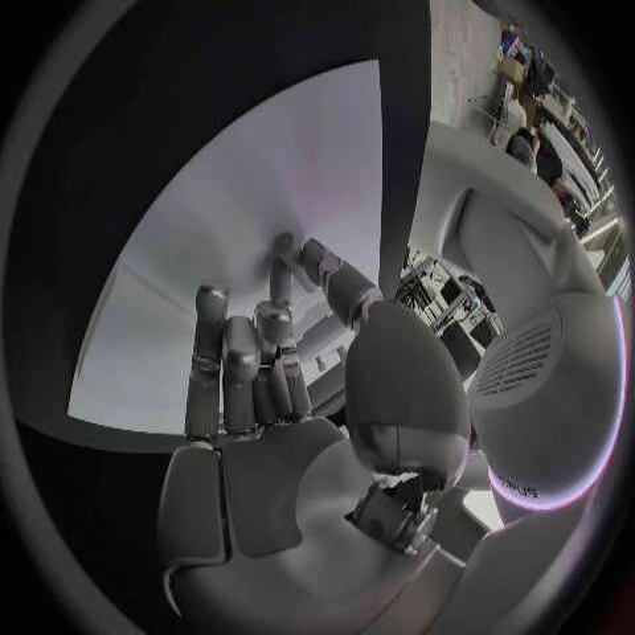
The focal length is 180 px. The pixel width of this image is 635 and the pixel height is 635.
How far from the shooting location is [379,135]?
0.302 feet

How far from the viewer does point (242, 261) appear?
111 mm

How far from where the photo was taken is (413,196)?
0.503 ft

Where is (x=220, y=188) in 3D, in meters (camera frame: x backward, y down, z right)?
(-0.075, -0.053, -0.048)

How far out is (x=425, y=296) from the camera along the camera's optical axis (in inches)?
47.39

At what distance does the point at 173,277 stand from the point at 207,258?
0.94 inches

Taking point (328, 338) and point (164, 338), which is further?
point (328, 338)

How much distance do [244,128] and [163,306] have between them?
0.331ft

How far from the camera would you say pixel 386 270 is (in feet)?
0.743

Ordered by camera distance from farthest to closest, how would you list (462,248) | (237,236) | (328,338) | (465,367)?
(465,367) > (462,248) > (328,338) > (237,236)

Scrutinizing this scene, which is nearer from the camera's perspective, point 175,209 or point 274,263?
point 175,209

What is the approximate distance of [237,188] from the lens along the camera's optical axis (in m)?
0.080

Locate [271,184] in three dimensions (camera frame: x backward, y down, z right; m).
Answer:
(-0.087, -0.059, -0.023)

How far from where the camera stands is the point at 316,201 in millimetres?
108

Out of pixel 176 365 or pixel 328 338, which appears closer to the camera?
pixel 176 365

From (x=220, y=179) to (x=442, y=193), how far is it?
0.301m

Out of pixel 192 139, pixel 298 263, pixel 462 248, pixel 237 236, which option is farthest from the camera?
pixel 462 248

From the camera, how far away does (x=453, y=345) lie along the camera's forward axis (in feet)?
3.399

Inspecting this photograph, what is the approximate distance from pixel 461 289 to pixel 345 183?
1474mm

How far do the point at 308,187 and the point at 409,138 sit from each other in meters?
0.094

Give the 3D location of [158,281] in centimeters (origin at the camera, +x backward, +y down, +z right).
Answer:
(-8.5, -1.8, -9.6)

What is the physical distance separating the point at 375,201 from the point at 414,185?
0.193 feet

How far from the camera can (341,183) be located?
0.107m
